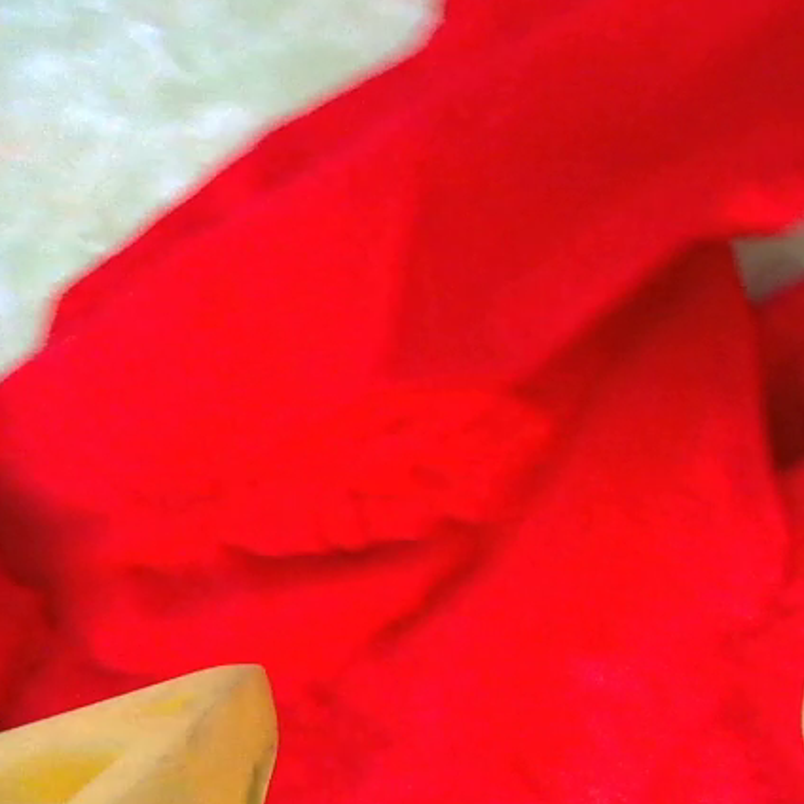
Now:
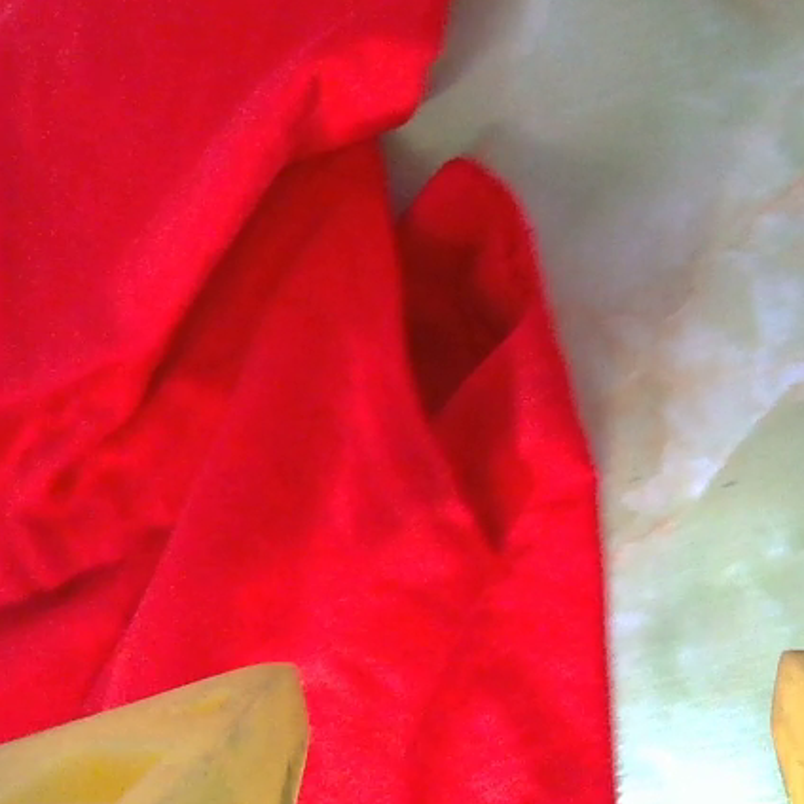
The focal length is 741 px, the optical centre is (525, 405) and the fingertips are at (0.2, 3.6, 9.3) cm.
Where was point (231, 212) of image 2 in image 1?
[619, 276]
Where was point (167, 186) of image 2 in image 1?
[561, 243]
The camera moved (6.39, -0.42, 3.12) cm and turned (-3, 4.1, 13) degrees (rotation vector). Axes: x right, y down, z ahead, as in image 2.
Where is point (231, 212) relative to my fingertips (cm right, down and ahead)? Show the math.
Same point in image 1: (619, 276)
Lens distortion: small
Without the rotation = (619, 276) rotated by (3, -4.1, -13) degrees = (531, 225)
Shift in x = 531 − 231 = 300 px
Pixels from centre = 531 − 525 = 6 px
Depth = (focal length × move right − pixels from centre × move ahead) / shift = (741 × 6.39 − 6 × 3.12) / 300 = (4734.99 − 18.72) / 300 = 4716.27 / 300 = 15.7 cm
Right of the camera = (x − centre x) × depth / focal length = (231 − 525) × 15.7 / 741 = -6.2 cm
Down from the camera = (y − centre y) × depth / focal length = (212 − 405) × 15.7 / 741 = -4.1 cm
From the fingertips = (right, down, depth) − fingertips = (-6.2, -4.1, 15.7) − (0.2, 3.6, 9.3) = (-6.4, -7.7, 6.4) cm
Is that point where the fingertips would close? no
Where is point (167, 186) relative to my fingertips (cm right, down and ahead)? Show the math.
Same point in image 1: (561, 243)
Lens distortion: small
Without the rotation = (561, 243) rotated by (3, -4.1, -13) degrees = (466, 204)
Shift in x = 466 − 167 = 299 px
Pixels from centre = 466 − 525 = -59 px
Depth = (focal length × move right − pixels from centre × move ahead) / shift = (741 × 6.39 − (-59) × 3.12) / 299 = (4734.99 − (-184.08)) / 299 = 4919.07 / 299 = 16.5 cm
Right of the camera = (x − centre x) × depth / focal length = (167 − 525) × 16.5 / 741 = -8.0 cm
Down from the camera = (y − centre y) × depth / focal length = (186 − 405) × 16.5 / 741 = -4.9 cm
From the fingertips = (right, down, depth) − fingertips = (-8.0, -4.9, 16.5) − (0.2, 3.6, 9.3) = (-8.2, -8.5, 7.2) cm
Is that point where the fingertips would close? no
